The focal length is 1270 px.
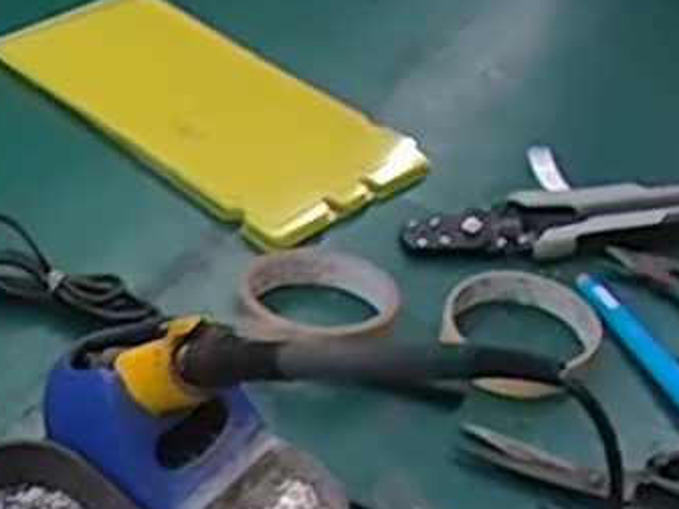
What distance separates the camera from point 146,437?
1.769 feet

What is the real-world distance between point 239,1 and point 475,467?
19.50 inches

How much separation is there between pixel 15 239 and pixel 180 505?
7.60 inches

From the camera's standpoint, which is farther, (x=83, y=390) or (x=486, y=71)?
(x=486, y=71)

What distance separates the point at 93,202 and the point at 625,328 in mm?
313

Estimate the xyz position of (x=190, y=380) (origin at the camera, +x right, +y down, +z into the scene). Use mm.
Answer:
(-62, 53, 528)

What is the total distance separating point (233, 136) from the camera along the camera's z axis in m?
0.86

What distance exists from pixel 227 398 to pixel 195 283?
121 mm

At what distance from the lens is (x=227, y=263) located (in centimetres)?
70.6

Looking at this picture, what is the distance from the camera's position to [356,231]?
74.4 cm

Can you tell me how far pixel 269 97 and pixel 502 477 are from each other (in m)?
0.33

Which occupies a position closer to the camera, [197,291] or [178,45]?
[197,291]

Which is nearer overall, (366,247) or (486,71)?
(366,247)

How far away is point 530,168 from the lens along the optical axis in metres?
0.79

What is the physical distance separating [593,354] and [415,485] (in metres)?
0.14

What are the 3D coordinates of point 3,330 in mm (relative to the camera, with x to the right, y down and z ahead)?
(-177, 40, 661)

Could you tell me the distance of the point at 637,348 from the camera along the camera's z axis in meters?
0.68

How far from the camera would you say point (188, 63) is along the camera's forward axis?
2.850 feet

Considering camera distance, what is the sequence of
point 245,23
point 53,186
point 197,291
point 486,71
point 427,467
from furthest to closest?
1. point 245,23
2. point 486,71
3. point 53,186
4. point 197,291
5. point 427,467

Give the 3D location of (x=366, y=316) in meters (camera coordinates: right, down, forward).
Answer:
(0.015, 0.034, 0.691)

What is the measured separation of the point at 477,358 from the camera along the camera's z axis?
1.460 feet

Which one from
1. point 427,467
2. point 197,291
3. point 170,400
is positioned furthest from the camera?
point 197,291

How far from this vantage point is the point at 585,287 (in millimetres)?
714
